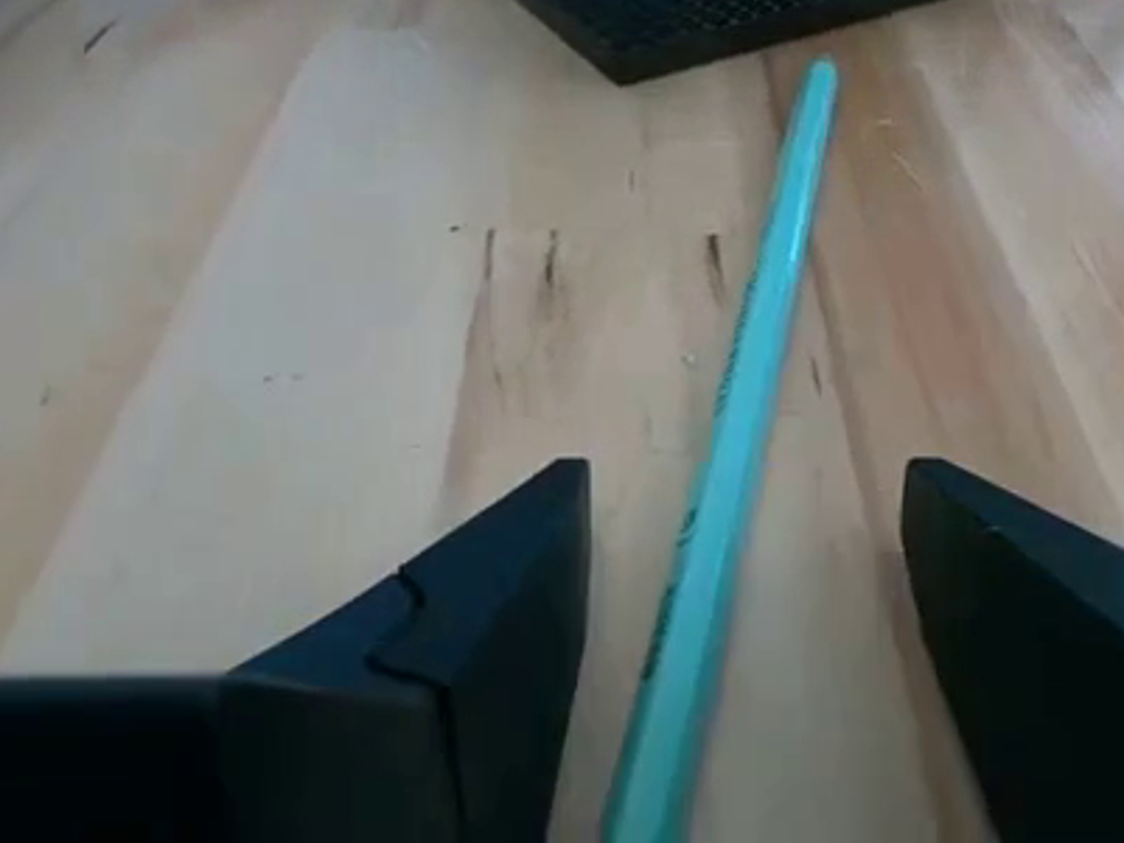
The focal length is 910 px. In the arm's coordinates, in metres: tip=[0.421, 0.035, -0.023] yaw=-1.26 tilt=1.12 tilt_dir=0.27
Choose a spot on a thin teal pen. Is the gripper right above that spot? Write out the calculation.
Thin teal pen: pixel (749, 382)
Spot straight below the gripper: (757, 505)
Offset right in the picture: about -0.002 m
Offset up in the picture: about 0.011 m
Picture right, in the arm's axes = (cos(yaw), sin(yaw)) = (cos(-1.26), sin(-1.26)) = (0.306, -0.952)
Picture up, in the arm's axes = (-sin(yaw), cos(yaw)) = (0.952, 0.306)
Move = offset right * picture right + offset up * picture up = -0.002 * (0.306, -0.952) + 0.011 * (0.952, 0.306) = (0.010, 0.005) m
Goal = tip + move = (0.421, 0.035) + (0.010, 0.005) = (0.431, 0.040) m
Length of the move = sqrt(0.010^2 + 0.005^2) = 0.011 m
Lined up (within 0.02 m)? 0.011 < 0.02, so yes
